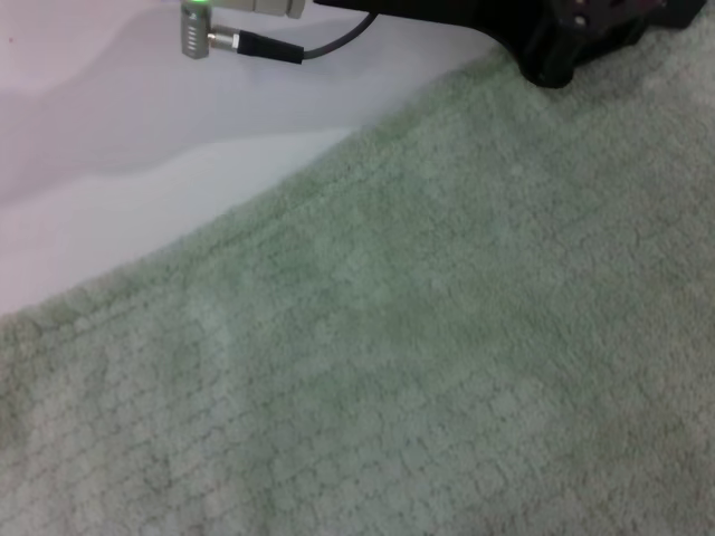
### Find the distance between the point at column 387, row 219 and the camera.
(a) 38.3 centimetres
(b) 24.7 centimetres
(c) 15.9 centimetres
(b)

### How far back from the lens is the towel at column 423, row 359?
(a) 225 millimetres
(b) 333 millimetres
(a)

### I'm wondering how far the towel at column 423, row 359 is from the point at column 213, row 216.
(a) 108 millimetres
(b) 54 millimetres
(a)

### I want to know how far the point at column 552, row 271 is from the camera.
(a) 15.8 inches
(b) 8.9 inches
(b)

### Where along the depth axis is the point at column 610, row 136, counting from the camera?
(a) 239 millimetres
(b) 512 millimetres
(a)

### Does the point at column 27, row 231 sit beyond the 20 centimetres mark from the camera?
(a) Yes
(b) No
(a)

